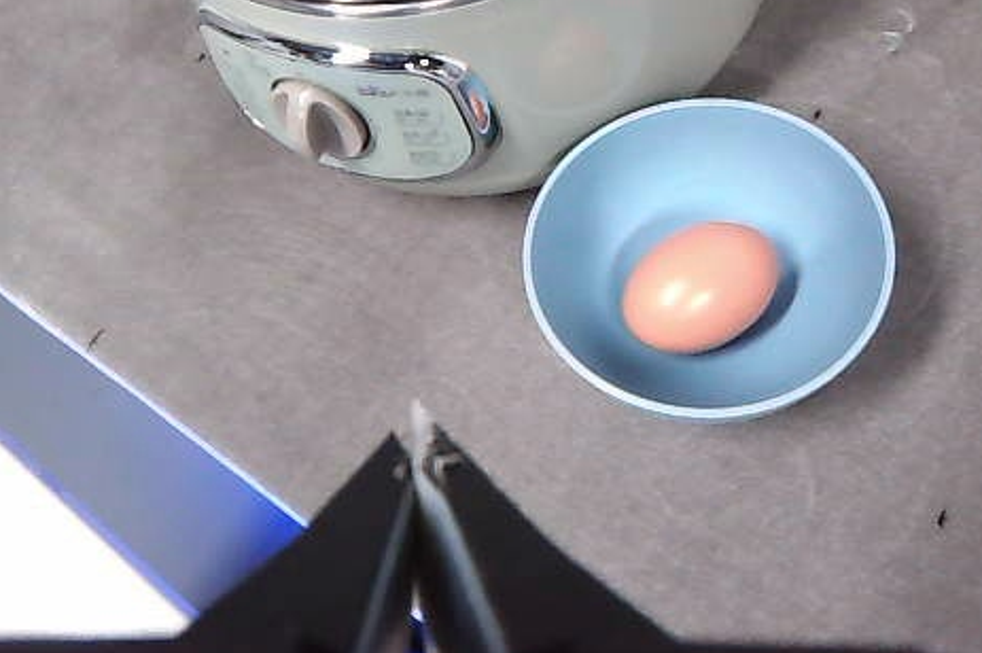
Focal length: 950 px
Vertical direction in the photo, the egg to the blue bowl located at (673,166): up.
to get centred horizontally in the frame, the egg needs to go left.
